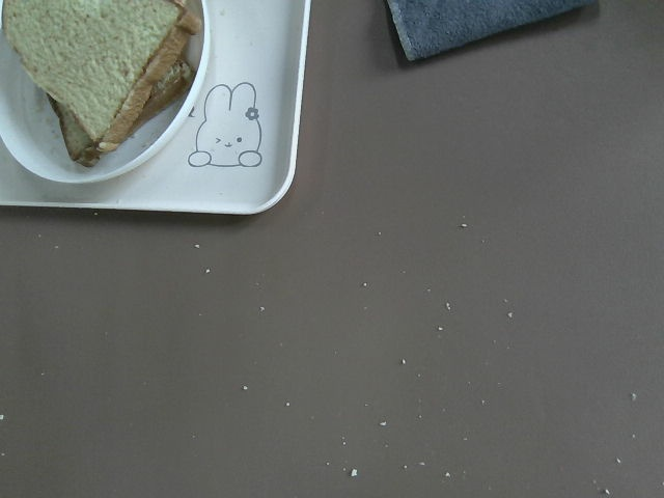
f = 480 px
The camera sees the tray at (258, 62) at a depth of 0.354 metres.
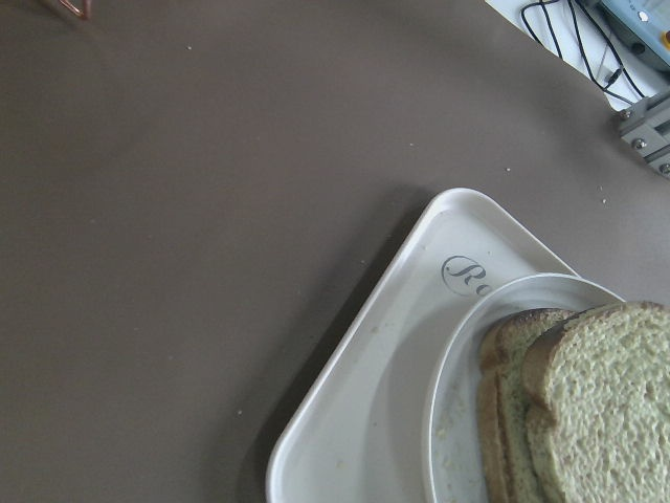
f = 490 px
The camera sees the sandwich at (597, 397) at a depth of 0.219 metres.
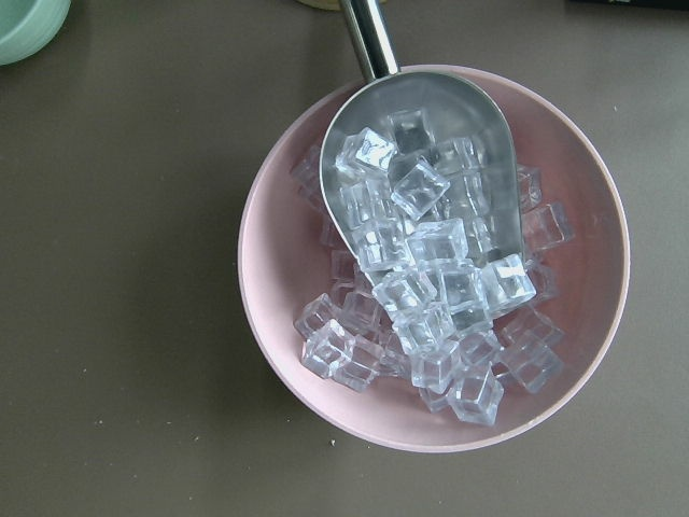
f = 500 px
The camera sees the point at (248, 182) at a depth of 0.366 metres.
